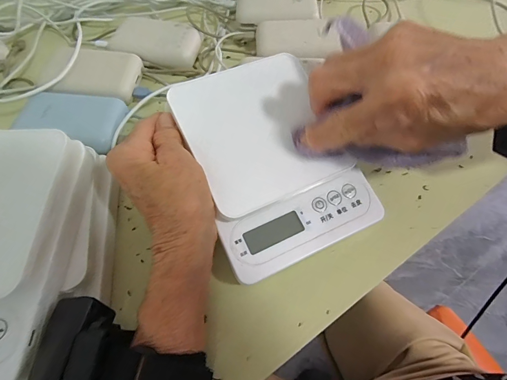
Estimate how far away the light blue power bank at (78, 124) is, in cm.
29.9
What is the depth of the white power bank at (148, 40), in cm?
35.6
